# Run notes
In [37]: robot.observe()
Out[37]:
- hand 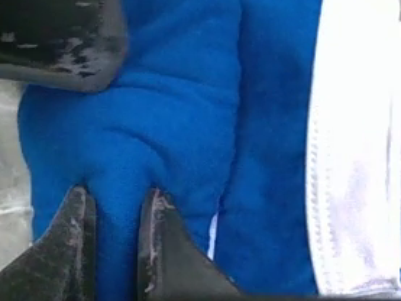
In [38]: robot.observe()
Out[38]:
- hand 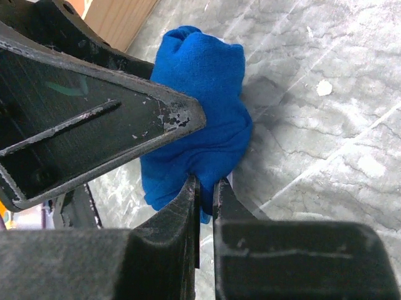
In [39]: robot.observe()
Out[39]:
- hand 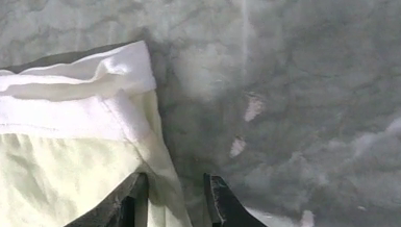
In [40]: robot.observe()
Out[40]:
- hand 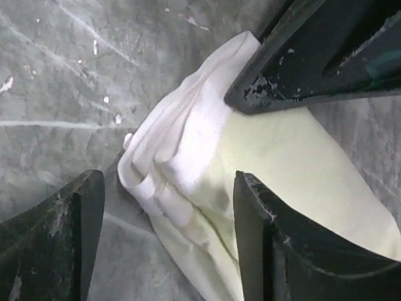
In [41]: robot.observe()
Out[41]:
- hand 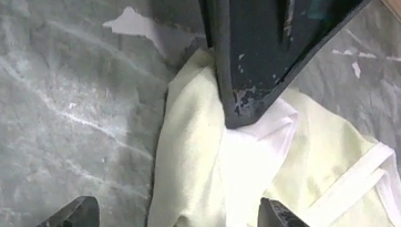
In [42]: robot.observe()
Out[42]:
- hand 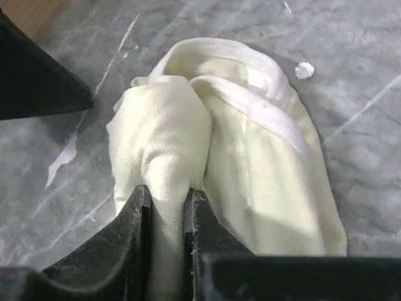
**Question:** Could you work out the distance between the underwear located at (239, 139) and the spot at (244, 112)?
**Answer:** 0.4 in

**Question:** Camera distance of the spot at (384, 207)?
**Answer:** 4.6 in

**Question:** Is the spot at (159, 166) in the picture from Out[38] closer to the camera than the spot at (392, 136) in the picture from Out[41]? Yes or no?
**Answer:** yes

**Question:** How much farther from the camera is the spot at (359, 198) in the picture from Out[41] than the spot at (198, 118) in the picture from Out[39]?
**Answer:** 3.0 in

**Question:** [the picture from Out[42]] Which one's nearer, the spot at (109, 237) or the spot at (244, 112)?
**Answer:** the spot at (109, 237)

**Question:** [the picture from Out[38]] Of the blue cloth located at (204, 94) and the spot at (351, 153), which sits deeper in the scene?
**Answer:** the blue cloth located at (204, 94)

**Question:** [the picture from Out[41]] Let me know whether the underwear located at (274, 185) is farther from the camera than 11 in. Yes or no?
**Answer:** no

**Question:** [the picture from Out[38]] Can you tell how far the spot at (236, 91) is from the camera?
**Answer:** 5.2 in

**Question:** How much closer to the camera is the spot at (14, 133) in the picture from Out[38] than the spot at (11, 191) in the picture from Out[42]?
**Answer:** 5.9 in

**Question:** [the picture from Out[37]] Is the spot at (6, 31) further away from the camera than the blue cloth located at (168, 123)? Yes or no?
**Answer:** no

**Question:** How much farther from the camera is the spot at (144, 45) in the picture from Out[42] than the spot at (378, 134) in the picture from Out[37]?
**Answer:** 2.5 in

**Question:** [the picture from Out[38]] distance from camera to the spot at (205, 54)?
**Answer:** 4.9 in

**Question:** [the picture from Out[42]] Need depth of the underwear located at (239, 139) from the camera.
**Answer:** 5.3 in

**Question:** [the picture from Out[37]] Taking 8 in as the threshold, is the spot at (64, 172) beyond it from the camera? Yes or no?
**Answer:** no

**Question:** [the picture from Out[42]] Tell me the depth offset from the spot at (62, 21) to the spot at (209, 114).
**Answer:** -5.4 in

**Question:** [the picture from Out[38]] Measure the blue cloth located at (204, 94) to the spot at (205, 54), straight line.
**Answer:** 0.7 in

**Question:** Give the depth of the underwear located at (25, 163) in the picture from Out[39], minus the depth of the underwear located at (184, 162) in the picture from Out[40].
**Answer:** 1.1 in

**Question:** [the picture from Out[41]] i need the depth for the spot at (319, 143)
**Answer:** 8.4 in

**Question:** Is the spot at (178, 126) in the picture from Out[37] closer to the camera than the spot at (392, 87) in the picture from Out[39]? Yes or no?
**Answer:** no

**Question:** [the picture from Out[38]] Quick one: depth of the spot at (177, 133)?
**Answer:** 4.6 in

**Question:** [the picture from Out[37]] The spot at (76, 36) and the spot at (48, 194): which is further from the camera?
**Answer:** the spot at (48, 194)

